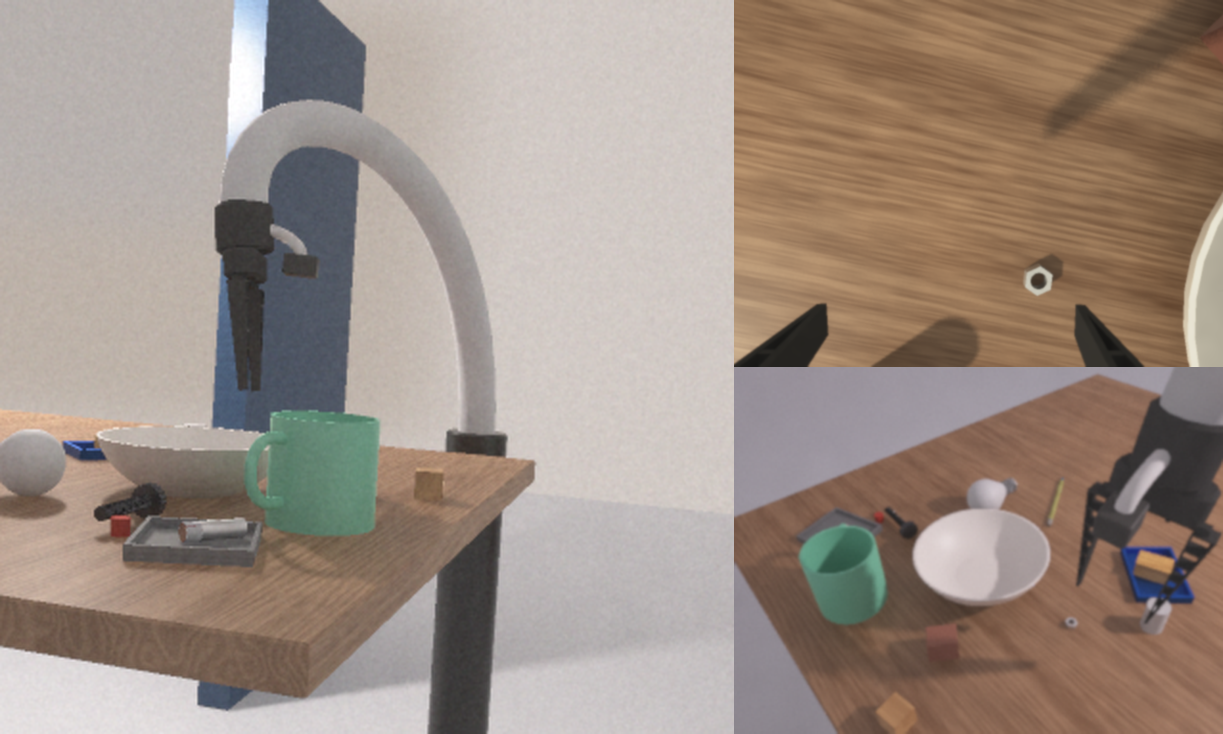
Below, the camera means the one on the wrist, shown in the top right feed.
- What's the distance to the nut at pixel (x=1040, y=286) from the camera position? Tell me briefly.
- It's 21.6 cm away.
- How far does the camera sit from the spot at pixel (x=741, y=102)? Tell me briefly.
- The spot at pixel (x=741, y=102) sits about 20.6 cm away.
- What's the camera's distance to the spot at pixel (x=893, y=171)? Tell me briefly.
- Close to 21.2 cm.
